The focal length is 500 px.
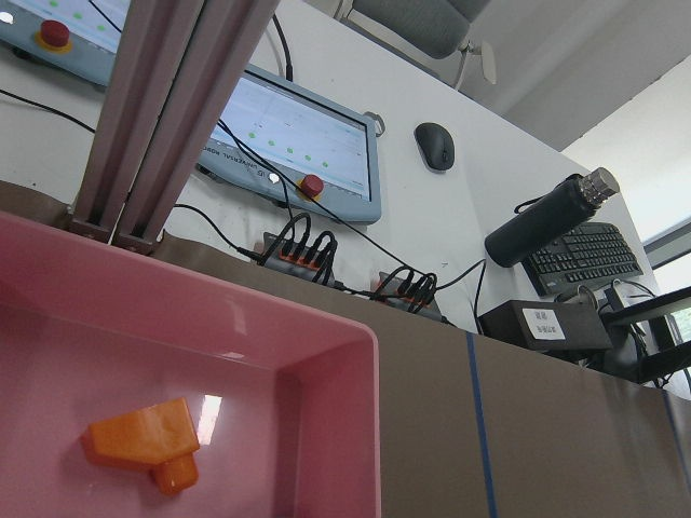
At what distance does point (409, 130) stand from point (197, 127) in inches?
27.97

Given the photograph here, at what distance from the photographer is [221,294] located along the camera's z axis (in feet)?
1.11

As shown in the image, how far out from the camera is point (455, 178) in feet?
3.17

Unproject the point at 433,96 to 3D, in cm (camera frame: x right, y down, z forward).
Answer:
(18.8, -35.7, 108.3)

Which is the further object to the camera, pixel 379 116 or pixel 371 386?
pixel 379 116

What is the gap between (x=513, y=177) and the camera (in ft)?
3.61

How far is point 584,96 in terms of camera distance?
2.04 meters

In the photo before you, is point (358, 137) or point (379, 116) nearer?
point (358, 137)

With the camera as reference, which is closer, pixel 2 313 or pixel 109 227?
pixel 2 313

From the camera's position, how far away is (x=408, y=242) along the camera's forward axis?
0.80 metres

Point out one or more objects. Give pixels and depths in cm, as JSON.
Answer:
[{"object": "orange brick", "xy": [139, 437], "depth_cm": 32.4}, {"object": "box", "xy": [324, 346], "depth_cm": 40.0}, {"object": "metal post", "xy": [162, 119], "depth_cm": 30.3}]

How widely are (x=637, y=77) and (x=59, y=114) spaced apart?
200.2 centimetres

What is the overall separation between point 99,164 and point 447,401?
1.297 ft

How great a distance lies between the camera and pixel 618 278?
1092mm

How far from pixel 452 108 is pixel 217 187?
661 mm

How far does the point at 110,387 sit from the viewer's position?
35.8cm

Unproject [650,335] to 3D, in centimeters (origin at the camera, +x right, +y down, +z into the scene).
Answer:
(64.4, 15.5, 106.0)

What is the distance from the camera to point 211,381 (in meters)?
0.40
